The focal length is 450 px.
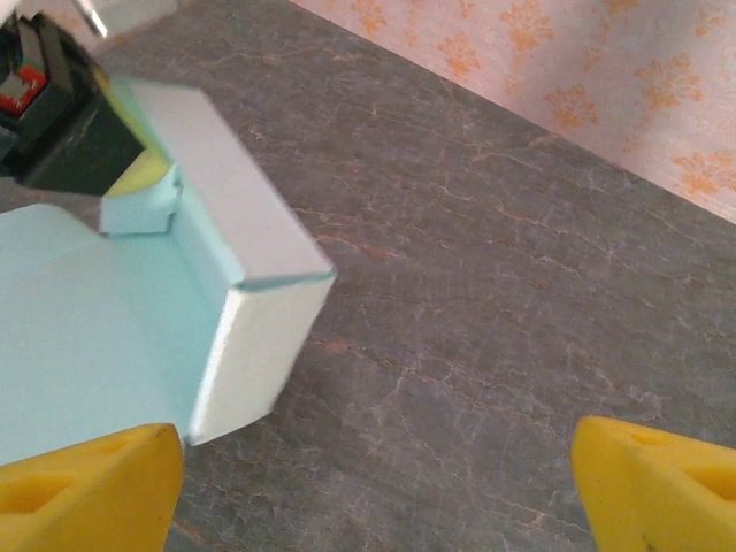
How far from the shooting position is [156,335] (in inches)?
9.59

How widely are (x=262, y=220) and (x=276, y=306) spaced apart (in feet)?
0.124

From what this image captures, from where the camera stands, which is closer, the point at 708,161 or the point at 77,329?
the point at 77,329

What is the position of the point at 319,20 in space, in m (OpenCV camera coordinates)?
(-0.076, -0.357, 0.631)

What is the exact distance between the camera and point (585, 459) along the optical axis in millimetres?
89

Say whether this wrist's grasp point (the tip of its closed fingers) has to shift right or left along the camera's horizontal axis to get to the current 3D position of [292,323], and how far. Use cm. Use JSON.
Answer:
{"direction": "left", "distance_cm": 3.3}

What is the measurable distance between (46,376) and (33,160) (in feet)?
0.335

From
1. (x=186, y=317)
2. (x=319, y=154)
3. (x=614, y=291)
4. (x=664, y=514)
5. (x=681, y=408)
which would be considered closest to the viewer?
(x=664, y=514)

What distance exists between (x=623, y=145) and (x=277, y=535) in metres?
0.473

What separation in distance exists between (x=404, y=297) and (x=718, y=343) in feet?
0.867

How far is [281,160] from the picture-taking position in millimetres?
495

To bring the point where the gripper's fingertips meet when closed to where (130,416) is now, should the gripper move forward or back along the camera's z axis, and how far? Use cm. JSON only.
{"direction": "forward", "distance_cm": 11.8}

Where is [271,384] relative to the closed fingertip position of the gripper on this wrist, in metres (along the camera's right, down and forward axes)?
(-0.048, 0.018, 0.118)

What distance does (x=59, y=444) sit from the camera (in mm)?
197

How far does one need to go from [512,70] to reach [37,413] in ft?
1.653

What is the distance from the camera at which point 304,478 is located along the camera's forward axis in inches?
13.02

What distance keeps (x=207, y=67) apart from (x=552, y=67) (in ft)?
1.395

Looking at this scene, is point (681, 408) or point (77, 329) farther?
point (681, 408)

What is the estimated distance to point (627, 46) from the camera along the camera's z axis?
1.291 ft

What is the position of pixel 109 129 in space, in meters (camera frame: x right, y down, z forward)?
(-0.124, -0.067, 0.210)

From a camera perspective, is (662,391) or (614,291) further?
(614,291)

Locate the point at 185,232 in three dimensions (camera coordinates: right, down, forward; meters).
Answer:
(-0.117, -0.025, 0.281)

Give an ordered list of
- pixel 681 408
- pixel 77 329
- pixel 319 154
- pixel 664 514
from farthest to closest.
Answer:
pixel 319 154, pixel 681 408, pixel 77 329, pixel 664 514

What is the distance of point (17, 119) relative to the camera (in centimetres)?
17.1

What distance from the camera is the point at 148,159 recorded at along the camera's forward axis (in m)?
0.235

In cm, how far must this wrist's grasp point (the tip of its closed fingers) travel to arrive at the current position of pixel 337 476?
26.6

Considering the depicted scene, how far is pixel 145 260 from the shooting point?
27.5 centimetres
